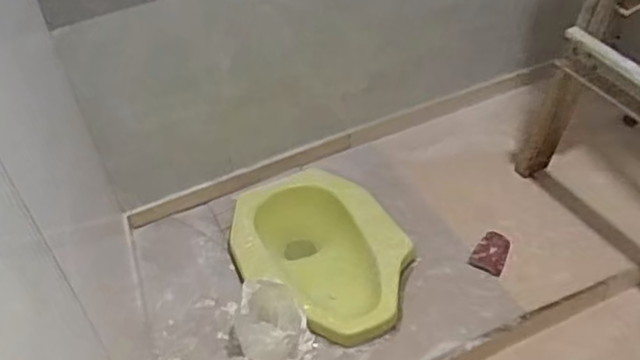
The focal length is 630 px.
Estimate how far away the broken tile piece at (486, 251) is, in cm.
135.2
